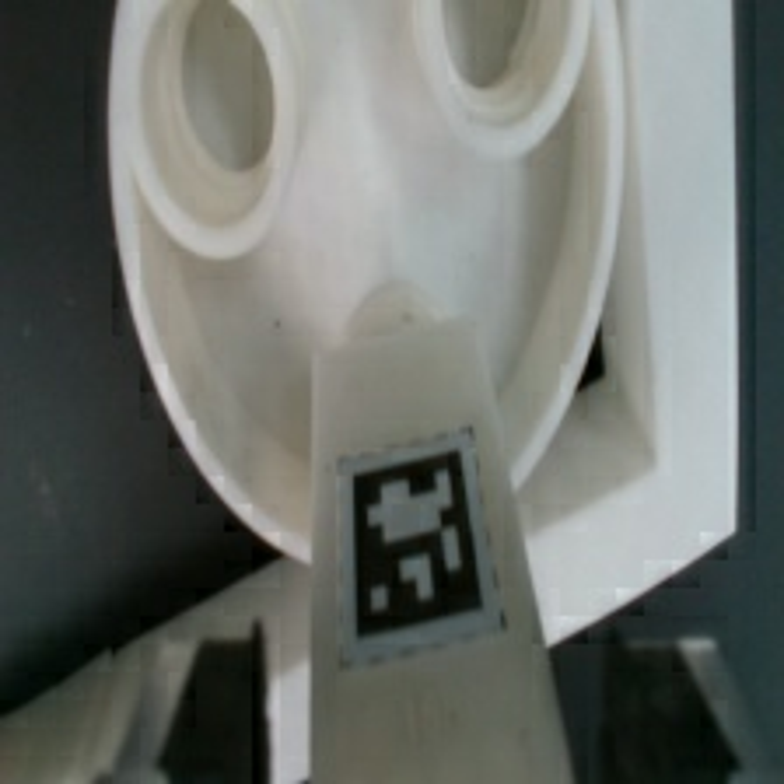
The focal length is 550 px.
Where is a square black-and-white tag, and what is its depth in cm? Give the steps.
Pixel: (418, 568)
Edges: (341, 559), (483, 536)
Span in pixels = sqrt((483 - 341)^2 + (559 - 536)^2) = 144 px
True span ≈ 2.4 cm
Depth = focal length * true span / span in pixels = 550 * 2.4 / 144 = 9.2 cm
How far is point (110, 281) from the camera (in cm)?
13.9
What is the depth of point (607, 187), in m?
0.117
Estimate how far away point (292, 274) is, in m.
0.136
